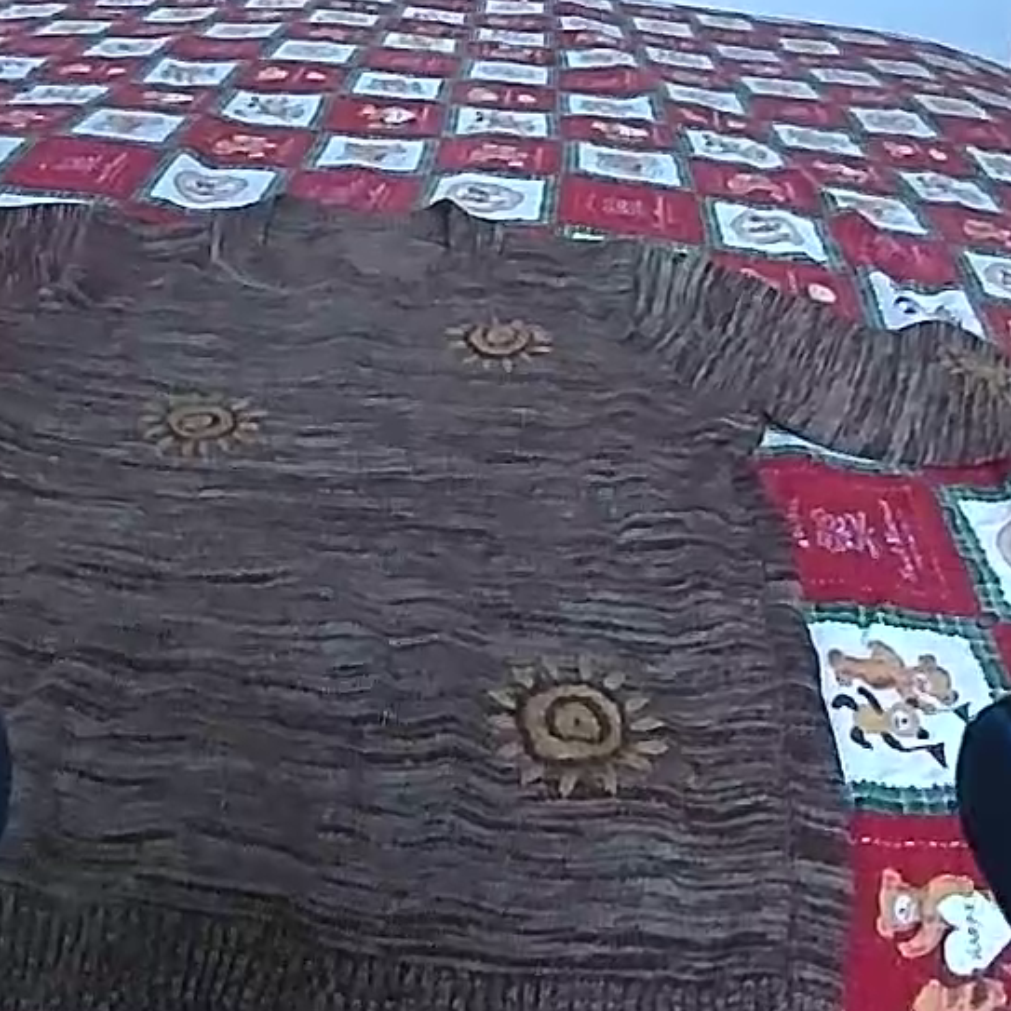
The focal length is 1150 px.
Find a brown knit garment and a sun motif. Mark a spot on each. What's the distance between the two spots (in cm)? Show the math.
Brown knit garment: pixel (358, 570), depth ≈ 40.2 cm
Sun motif: pixel (576, 721), depth ≈ 34.7 cm
Difference across the image ≈ 8.3 cm
Depth difference = 40.2 − 34.7 = 5.5 cm
Total distance = √(difference across the image² + depth difference²) = √(8.3² + 5.5²) = 10.0 cm
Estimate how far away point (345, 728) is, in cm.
33.7
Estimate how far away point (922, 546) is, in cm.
44.3
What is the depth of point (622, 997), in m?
0.271
